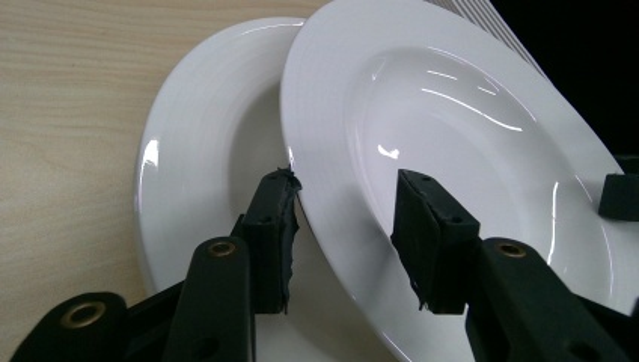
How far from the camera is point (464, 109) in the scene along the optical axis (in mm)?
196

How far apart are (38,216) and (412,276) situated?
0.132m

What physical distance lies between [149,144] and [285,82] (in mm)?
49

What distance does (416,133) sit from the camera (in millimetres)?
176

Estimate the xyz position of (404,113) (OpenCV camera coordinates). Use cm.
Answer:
(4.6, -3.6, 17.7)

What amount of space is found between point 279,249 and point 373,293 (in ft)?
0.098

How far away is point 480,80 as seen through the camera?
192 mm

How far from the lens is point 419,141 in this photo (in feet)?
0.575

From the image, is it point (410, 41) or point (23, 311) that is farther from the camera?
point (410, 41)

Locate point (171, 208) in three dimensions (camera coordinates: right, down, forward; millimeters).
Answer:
(-49, 9, 107)

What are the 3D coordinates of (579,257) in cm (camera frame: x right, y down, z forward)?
(14.2, 4.1, 17.7)

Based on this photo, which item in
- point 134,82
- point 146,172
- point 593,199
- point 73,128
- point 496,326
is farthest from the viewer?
point 593,199

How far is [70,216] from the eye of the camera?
124mm

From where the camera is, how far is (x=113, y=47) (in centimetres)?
16.6

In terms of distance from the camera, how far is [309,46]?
0.416 ft

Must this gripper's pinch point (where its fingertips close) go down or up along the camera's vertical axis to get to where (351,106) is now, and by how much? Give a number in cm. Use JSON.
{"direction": "up", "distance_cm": 4.0}

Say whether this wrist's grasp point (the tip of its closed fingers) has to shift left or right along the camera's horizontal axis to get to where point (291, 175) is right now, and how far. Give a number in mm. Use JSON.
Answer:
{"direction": "left", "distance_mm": 17}

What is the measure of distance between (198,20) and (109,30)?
53 millimetres

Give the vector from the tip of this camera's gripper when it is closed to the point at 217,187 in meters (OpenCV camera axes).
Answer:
(-0.046, -0.005, 0.005)

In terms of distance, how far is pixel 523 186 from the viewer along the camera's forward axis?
0.195 meters

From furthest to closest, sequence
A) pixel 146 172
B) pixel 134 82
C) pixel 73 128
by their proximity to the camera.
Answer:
pixel 134 82 → pixel 73 128 → pixel 146 172

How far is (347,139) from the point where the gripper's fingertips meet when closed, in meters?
0.024

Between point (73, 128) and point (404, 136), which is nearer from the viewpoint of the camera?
point (73, 128)

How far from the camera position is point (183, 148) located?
0.115 m

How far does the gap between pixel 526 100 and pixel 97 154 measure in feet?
0.765

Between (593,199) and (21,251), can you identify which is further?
(593,199)

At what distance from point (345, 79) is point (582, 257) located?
0.162m
